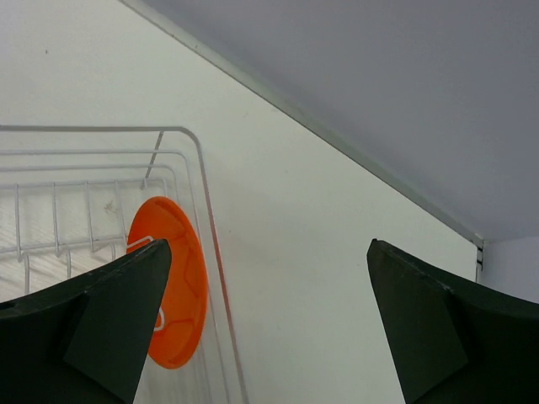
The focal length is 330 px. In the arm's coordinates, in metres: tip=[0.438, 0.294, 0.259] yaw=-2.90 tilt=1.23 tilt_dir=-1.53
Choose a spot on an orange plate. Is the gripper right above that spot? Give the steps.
Orange plate: pixel (173, 295)
Where the gripper would land: (186, 274)
Error right in the picture ≈ -0.005 m
Error up in the picture ≈ -0.014 m
Picture right, in the arm's axes = (cos(yaw), sin(yaw)) = (cos(-2.90), sin(-2.90)) = (-0.971, -0.239)
Picture up, in the arm's axes = (-sin(yaw), cos(yaw)) = (0.239, -0.971)
Move = error right × picture right + error up × picture up = -0.005 × (-0.971, -0.239) + (-0.014) × (0.239, -0.971) = (0.002, 0.015) m
New position = tip + move = (0.438, 0.294) + (0.002, 0.015) = (0.440, 0.309) m
Length of the move = √(0.002² + 0.015²) = 0.015 m
Lined up (within 0.02 m)? 0.015 < 0.02, so yes
